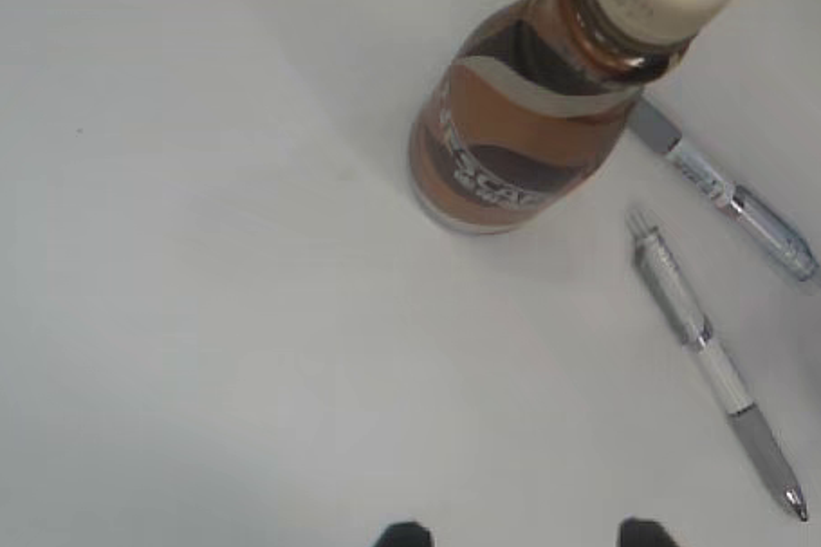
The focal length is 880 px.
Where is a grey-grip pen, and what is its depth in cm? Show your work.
Position in the image: (655, 264)
Opposite edges: (628, 214), (796, 515)
Apparent size = sqrt((796 - 628)^2 + (515 - 214)^2) = 345 px
Actual size ≈ 14.7 cm
Distance = focal length * actual size / apparent size = 880 * 14.7 / 345 = 37.5 cm
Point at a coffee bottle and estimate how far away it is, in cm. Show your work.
Position in the image: (527, 112)
Opposite edges: (497, 14), (627, 115)
Apparent size = sqrt((627 - 497)^2 + (115 - 14)^2) = 165 px
Actual size ≈ 4.8 cm
Distance = focal length * actual size / apparent size = 880 * 4.8 / 165 = 25.6 cm
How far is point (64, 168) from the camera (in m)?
0.301
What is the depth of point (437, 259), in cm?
34.1
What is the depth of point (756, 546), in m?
0.374
